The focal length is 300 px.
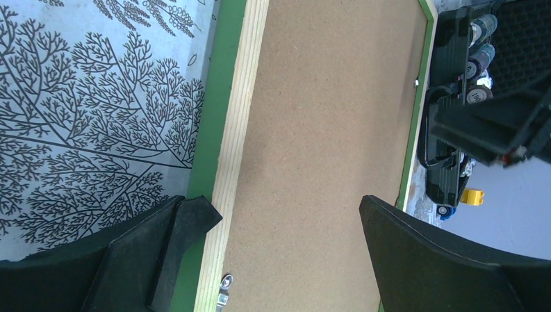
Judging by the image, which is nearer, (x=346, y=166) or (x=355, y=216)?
(x=346, y=166)

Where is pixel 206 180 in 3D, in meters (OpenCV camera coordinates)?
(-0.034, 0.012, 0.147)

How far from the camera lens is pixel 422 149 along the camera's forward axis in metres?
0.465

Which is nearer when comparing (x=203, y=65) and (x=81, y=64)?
(x=81, y=64)

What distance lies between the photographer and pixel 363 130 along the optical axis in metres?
0.287

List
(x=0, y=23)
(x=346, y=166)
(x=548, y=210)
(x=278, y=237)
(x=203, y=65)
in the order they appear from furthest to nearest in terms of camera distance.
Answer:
(x=548, y=210), (x=346, y=166), (x=278, y=237), (x=203, y=65), (x=0, y=23)

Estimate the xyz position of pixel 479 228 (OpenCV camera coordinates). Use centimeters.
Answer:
(52.2, 18.7, 74.8)

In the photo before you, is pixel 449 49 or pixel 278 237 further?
pixel 449 49

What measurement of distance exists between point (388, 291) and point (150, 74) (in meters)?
0.133

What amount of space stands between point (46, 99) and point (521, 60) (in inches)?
31.37

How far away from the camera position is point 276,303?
0.700 ft

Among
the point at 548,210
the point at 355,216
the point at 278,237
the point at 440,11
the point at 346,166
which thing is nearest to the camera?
the point at 278,237

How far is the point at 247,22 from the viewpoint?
148 mm

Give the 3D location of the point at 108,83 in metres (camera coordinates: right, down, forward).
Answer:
(-0.067, -0.029, 0.120)

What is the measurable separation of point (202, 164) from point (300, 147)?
0.083 meters

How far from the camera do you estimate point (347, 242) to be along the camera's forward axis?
0.294 m

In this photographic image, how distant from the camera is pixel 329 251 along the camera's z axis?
267mm

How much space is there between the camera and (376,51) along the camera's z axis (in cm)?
28.6

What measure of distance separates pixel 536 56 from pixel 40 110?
2.703 ft

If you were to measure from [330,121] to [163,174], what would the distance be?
14.1cm

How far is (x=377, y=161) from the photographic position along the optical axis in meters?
0.328

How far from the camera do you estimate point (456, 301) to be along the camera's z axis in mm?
68

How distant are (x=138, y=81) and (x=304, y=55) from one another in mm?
112
